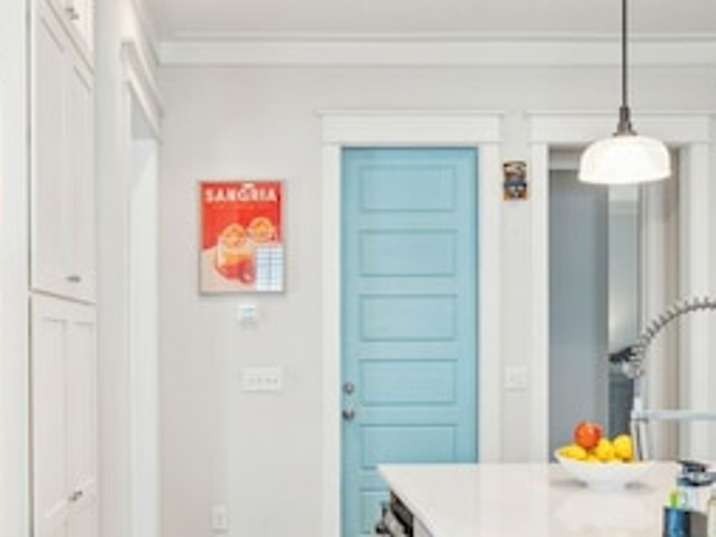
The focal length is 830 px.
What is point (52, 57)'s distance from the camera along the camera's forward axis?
8.02ft

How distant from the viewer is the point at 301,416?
14.0 ft

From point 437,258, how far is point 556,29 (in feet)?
4.23

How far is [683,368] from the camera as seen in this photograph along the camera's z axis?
180 inches

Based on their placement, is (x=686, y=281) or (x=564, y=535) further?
(x=686, y=281)

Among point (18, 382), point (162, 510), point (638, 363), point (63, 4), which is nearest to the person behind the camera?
point (638, 363)

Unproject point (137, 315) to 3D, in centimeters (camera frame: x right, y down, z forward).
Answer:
(-113, 24, 412)

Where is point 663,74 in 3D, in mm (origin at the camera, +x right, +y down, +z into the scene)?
(1586, -1000, 4571)

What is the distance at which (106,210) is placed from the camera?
3052 millimetres

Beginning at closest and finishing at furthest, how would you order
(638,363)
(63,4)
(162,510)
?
(638,363), (63,4), (162,510)

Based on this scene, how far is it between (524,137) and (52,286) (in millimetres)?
2854

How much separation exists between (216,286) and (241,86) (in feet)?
3.49

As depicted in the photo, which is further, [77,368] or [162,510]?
[162,510]

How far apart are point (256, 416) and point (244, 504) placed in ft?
1.51

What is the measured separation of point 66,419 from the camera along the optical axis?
2552mm

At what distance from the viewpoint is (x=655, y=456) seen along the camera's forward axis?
4385 millimetres

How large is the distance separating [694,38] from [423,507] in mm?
3401

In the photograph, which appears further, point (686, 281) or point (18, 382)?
point (686, 281)

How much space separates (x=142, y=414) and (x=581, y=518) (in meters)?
2.65

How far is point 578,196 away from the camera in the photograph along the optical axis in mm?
5654

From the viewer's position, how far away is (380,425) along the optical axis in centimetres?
434

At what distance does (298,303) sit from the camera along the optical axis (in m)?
4.32

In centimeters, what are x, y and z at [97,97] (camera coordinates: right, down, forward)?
(-98, -63, 308)
